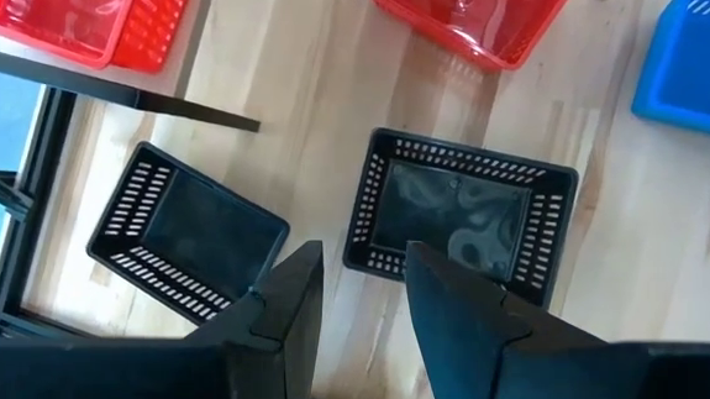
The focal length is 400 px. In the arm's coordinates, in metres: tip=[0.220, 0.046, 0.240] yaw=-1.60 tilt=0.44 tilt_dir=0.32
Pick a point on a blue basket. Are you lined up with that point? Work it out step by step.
Blue basket: at (682, 90)
Spot straight below the gripper: (392, 231)
Gap right in the image ≈ 0.242 m
Gap up in the image ≈ 0.118 m
Image right, in the arm's axes = (cos(yaw), sin(yaw)) = (cos(-1.60), sin(-1.60)) = (-0.029, -1.000)
Image up, in the arm's axes = (-sin(yaw), cos(yaw)) = (1.000, -0.029)
Move = gap right × image right + gap up × image up = 0.242 × (-0.029, -1.000) + 0.118 × (1.000, -0.029) = (0.111, -0.245) m
Goal = tip + move = (0.220, 0.046) + (0.111, -0.245) = (0.331, -0.199) m
Length of the move = √(0.111² + (-0.245)²) = 0.269 m
Lined up (within 0.02 m)? 0.269 ≥ 0.02, so no
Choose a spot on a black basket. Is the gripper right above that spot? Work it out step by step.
Black basket: at (476, 200)
Spot straight below the gripper: (392, 231)
Gap right in the image ≈ 0.073 m
Gap up in the image ≈ 0.027 m
Image right, in the arm's axes = (cos(yaw), sin(yaw)) = (cos(-1.60), sin(-1.60)) = (-0.029, -1.000)
Image up, in the arm's axes = (-sin(yaw), cos(yaw)) = (1.000, -0.029)
Move = gap right × image right + gap up × image up = 0.073 × (-0.029, -1.000) + 0.027 × (1.000, -0.029) = (0.025, -0.074) m
Goal = tip + move = (0.220, 0.046) + (0.025, -0.074) = (0.245, -0.028) m
Length of the move = √(0.025² + (-0.074)²) = 0.078 m
Lined up (within 0.02 m)? 0.078 ≥ 0.02, so no
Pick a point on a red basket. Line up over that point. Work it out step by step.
Red basket: at (484, 8)
Spot straight below the gripper: (392, 231)
Gap right in the image ≈ 0.086 m
Gap up in the image ≈ 0.203 m
Image right, in the arm's axes = (cos(yaw), sin(yaw)) = (cos(-1.60), sin(-1.60)) = (-0.029, -1.000)
Image up, in the arm's axes = (-sin(yaw), cos(yaw)) = (1.000, -0.029)
Move = gap right × image right + gap up × image up = 0.086 × (-0.029, -1.000) + 0.203 × (1.000, -0.029) = (0.201, -0.092) m
Goal = tip + move = (0.220, 0.046) + (0.201, -0.092) = (0.421, -0.046) m
Length of the move = √(0.201² + (-0.092)²) = 0.221 m
Lined up already (within 0.02 m)? 0.221 ≥ 0.02, so no
